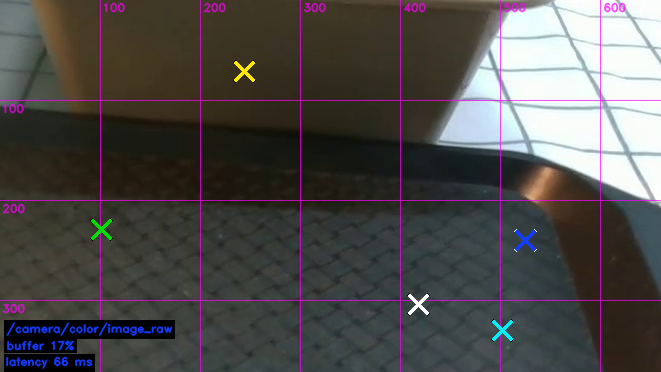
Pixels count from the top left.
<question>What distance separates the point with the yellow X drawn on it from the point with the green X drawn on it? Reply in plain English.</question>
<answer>About 9.1 cm apart.</answer>
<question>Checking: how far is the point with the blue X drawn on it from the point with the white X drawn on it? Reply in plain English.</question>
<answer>About 6.6 cm, straight-line.</answer>
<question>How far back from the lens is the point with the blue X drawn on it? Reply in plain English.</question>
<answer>It's roughly 39.4 cm from the lens.</answer>
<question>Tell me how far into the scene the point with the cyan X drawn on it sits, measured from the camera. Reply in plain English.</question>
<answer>34.6 cm, roughly.</answer>
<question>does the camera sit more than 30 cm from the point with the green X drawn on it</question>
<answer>yes</answer>
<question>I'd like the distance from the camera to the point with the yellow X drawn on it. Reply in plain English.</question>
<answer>The point with the yellow X drawn on it sits about 40.1 cm away.</answer>
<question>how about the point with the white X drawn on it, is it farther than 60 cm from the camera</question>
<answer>no</answer>
